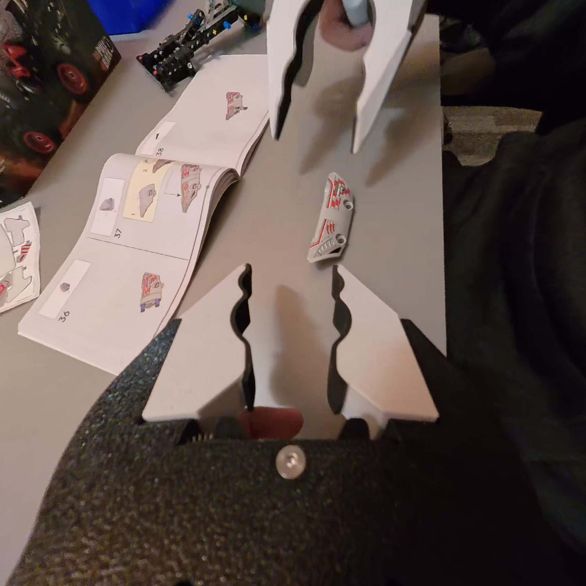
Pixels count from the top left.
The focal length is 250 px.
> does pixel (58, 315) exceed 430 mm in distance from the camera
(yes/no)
no
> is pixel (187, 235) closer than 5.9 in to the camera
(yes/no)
no
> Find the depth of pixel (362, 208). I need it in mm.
201 mm
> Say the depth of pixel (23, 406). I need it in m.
0.178 m
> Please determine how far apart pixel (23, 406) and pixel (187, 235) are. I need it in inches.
6.7 in
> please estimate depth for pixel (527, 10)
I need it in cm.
19.9 cm
